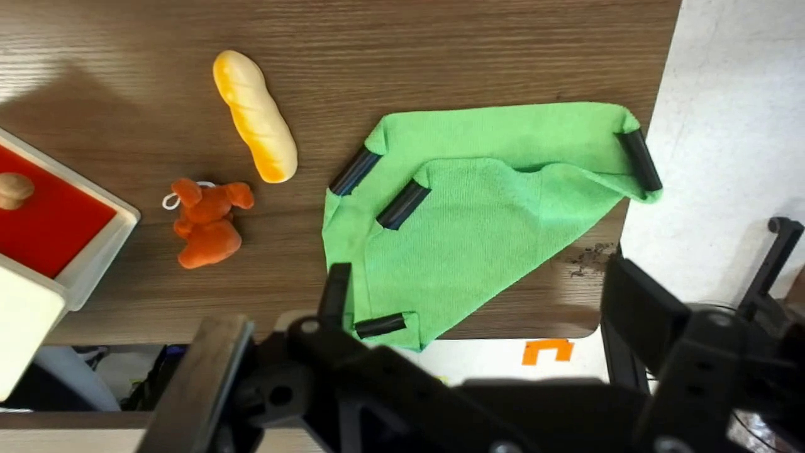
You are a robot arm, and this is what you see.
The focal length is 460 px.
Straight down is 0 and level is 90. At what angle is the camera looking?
34 deg.
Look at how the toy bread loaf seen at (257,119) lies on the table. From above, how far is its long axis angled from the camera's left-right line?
75 deg.
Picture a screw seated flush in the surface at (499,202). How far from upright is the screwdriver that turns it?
1 deg.
